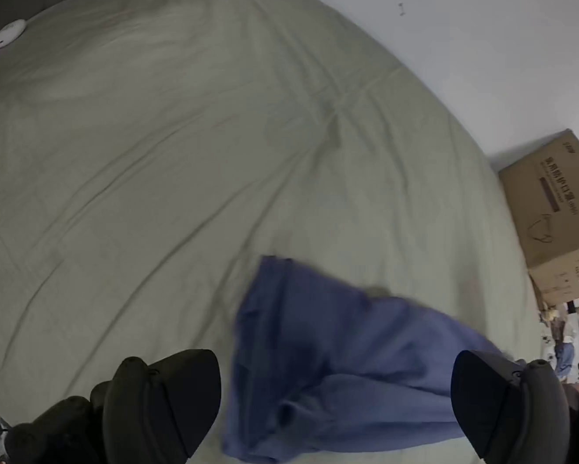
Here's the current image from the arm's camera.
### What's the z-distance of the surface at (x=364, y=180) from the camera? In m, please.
0.30 m

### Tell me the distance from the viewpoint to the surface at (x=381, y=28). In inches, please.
28 in

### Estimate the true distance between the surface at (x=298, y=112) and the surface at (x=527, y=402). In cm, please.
33 cm

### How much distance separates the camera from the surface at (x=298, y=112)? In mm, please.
295 mm

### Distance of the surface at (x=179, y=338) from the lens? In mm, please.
146 mm

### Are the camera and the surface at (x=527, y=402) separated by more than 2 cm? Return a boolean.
true

